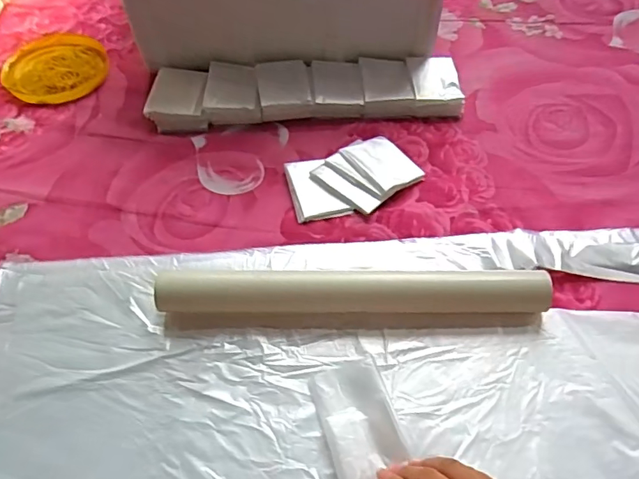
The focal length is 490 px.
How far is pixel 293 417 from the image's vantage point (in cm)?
41.2

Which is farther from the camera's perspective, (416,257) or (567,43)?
(567,43)

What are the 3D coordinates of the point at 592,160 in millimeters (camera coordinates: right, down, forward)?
(323, -93, 567)

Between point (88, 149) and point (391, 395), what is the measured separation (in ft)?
1.512

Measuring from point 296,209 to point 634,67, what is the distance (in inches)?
19.91

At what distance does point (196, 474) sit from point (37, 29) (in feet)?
2.266

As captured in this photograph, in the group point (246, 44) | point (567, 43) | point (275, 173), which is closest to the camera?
point (275, 173)

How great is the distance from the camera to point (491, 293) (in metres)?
0.453

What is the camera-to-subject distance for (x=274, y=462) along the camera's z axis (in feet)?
1.292

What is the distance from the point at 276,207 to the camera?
21.28 inches

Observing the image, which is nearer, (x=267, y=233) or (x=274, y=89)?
(x=267, y=233)

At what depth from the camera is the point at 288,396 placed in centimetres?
42.3

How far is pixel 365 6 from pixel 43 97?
43.0 centimetres

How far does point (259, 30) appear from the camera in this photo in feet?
2.027

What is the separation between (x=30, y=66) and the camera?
67.9 centimetres

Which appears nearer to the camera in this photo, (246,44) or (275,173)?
(275,173)

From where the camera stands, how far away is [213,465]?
391mm

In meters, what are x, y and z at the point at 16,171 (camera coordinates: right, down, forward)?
(-0.356, -0.080, 0.590)

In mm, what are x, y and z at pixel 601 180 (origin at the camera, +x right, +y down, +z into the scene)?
(324, -67, 549)

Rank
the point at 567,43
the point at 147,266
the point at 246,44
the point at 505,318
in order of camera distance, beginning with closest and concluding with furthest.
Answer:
1. the point at 505,318
2. the point at 147,266
3. the point at 246,44
4. the point at 567,43

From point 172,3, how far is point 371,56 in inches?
9.97

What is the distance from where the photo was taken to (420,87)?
0.619 m

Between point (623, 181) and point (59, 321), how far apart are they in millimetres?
617
